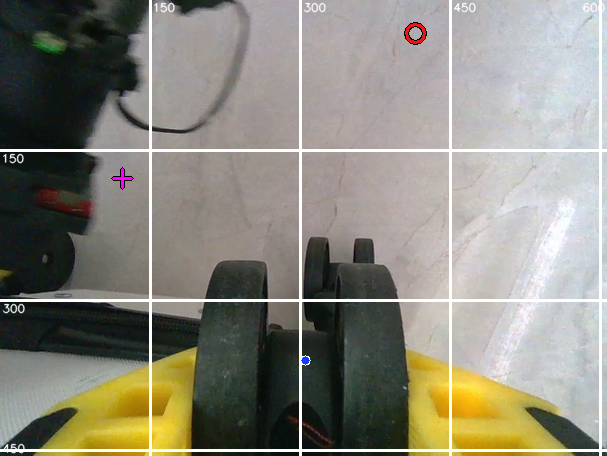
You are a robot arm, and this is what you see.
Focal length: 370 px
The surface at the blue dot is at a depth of 82 millimeters.
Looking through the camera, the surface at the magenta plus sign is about 323 millimeters away.
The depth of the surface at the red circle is 302 millimeters.
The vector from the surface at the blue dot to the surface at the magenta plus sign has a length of 296 millimeters.
